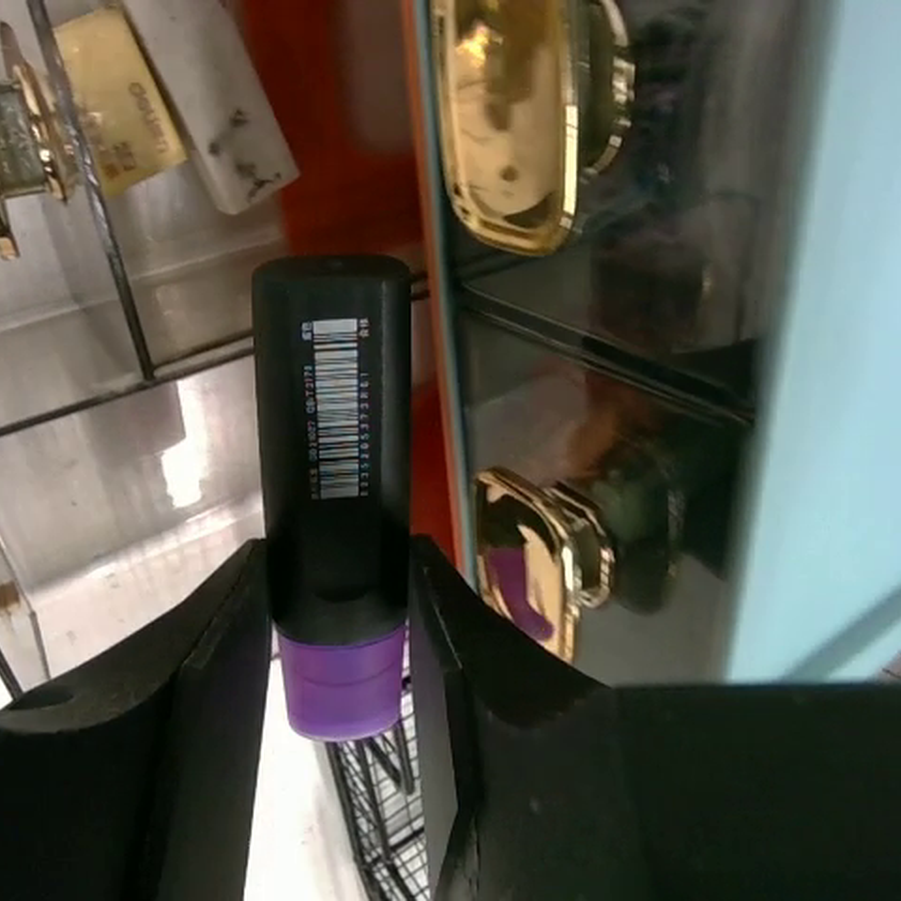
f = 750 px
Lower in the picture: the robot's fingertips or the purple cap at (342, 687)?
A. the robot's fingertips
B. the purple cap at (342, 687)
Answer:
B.
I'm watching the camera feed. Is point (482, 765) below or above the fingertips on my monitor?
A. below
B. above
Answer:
A.
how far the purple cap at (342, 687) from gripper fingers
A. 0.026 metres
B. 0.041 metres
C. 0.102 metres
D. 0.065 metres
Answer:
A.
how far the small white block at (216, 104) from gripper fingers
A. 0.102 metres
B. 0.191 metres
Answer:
A.
